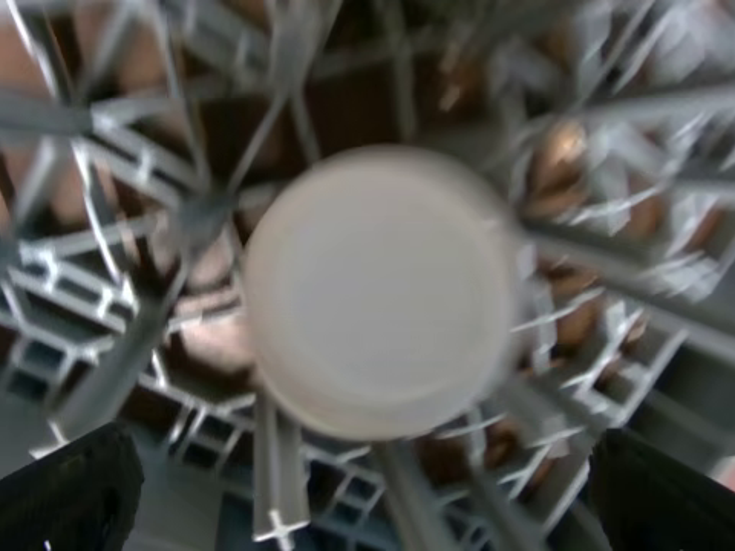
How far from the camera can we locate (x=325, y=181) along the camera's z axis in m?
0.10

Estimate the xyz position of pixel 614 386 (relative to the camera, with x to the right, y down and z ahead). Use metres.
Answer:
(0.117, 0.053, 0.235)

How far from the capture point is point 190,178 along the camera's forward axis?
18.1 cm

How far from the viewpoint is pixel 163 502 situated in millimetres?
176

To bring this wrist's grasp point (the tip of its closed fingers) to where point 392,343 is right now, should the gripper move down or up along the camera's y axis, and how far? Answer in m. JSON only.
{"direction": "up", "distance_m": 0.021}

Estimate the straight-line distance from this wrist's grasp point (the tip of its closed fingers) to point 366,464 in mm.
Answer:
129

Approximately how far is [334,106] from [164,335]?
106 mm

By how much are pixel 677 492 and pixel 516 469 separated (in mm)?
175

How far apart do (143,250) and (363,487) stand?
13.8cm

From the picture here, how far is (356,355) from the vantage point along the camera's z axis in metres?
0.10

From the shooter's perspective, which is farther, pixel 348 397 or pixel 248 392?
pixel 248 392

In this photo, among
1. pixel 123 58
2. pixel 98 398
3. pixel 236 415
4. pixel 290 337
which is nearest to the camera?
pixel 290 337

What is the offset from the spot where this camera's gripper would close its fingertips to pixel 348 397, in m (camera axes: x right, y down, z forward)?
(-0.002, -0.010, 0.002)

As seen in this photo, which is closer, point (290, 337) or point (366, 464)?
point (290, 337)

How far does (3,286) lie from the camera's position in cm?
16.7

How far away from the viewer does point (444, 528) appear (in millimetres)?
160

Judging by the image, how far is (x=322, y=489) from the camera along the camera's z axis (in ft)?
0.72

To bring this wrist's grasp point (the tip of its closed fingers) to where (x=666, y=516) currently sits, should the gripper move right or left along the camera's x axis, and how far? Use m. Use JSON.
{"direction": "right", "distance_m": 0.046}

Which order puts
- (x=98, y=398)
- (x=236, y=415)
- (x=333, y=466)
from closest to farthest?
(x=98, y=398) < (x=236, y=415) < (x=333, y=466)

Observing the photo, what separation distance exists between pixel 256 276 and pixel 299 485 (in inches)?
2.73

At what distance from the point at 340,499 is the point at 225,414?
0.07 m

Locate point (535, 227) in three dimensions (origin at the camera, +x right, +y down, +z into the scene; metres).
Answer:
(0.062, -0.018, 0.186)

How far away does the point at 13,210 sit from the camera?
0.17 metres

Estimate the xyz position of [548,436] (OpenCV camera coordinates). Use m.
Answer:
(0.048, 0.043, 0.132)

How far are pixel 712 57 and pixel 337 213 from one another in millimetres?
197

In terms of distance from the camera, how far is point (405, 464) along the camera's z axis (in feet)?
0.62

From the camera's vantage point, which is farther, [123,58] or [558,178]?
[558,178]
